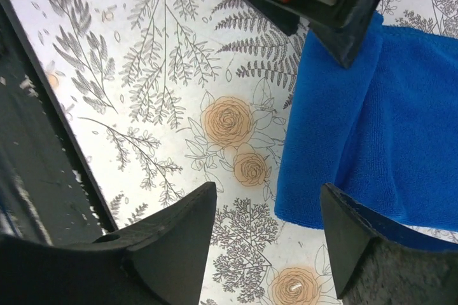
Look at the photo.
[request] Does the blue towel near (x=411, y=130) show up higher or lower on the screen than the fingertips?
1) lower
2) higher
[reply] 2
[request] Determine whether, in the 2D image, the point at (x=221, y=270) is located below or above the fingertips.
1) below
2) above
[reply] 1
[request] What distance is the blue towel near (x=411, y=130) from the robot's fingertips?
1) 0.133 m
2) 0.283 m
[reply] 1
